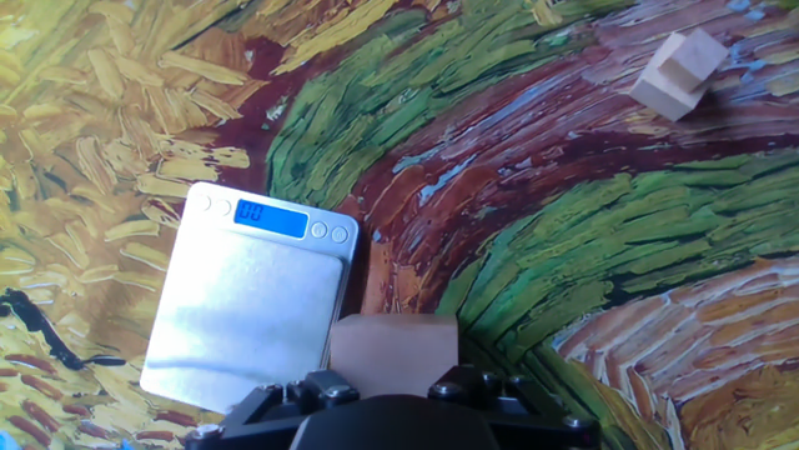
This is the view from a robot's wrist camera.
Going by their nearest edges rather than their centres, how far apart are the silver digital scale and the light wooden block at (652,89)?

16.4 centimetres

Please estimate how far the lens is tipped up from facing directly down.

9°

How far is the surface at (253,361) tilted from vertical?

88°

